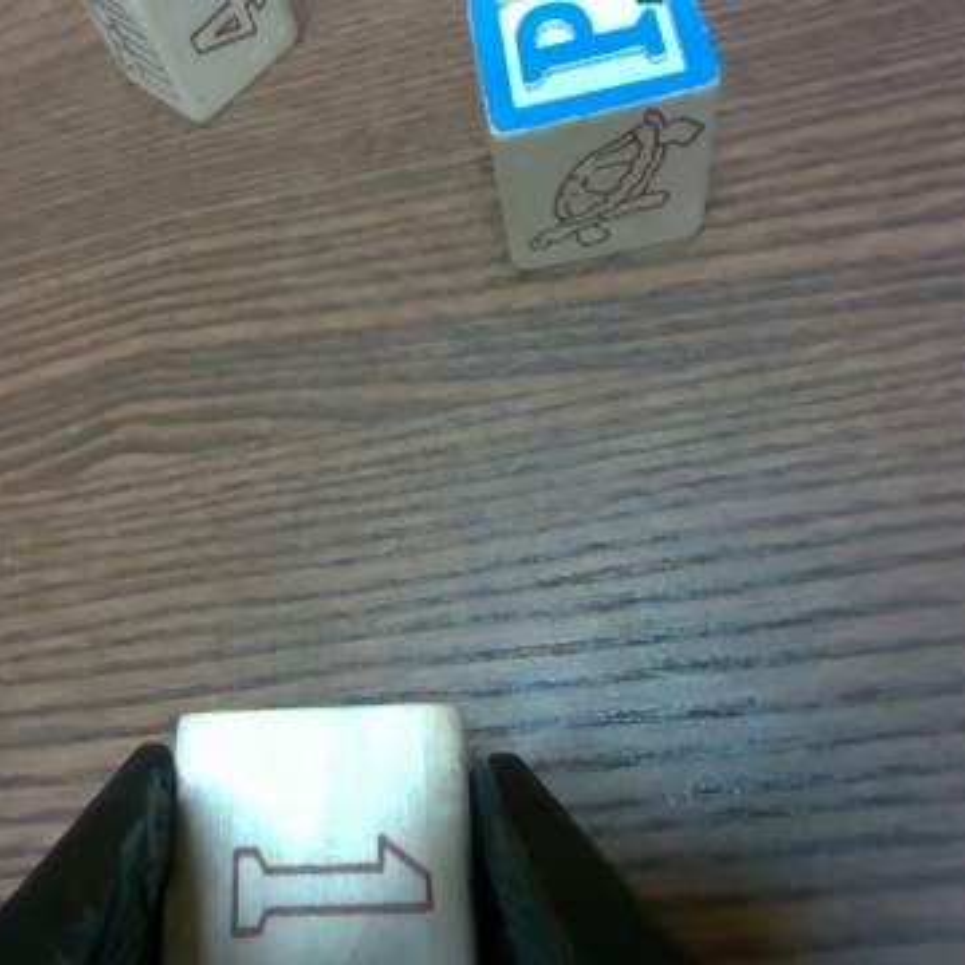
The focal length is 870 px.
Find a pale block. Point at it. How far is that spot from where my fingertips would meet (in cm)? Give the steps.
Where the fingertips would meet: at (352, 796), depth: about 9.5 cm
Pale block: at (323, 792), depth: about 8.1 cm
Forward = object depth - fingertip depth = 8.1 - 9.5 = -1.4 cm
Right of the fingertips: about -0.3 cm
Down from the fingertips: about -0.5 cm
Distance = sqrt(forward^2 + right^2 + down^2) = sqrt((-1.4)^2 + (-0.3)^2 + (-0.5)^2) = 1.5 cm
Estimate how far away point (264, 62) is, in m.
0.17
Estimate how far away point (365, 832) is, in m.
0.08
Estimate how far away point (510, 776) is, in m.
0.09
